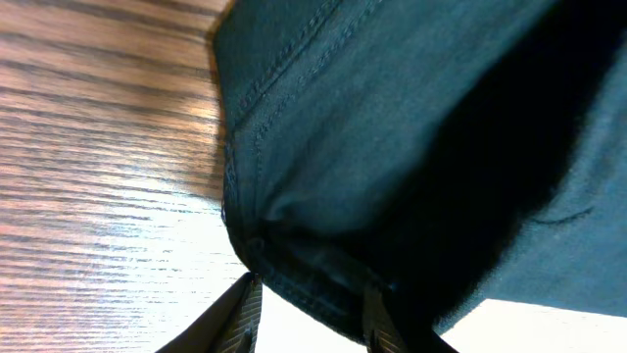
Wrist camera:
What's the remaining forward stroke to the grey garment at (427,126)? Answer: Around 3.3 cm.
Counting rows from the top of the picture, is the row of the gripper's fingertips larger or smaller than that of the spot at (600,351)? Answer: Smaller.
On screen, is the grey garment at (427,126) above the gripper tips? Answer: Yes.
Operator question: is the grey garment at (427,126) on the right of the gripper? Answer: Yes.
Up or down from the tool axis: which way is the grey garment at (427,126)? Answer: Up.
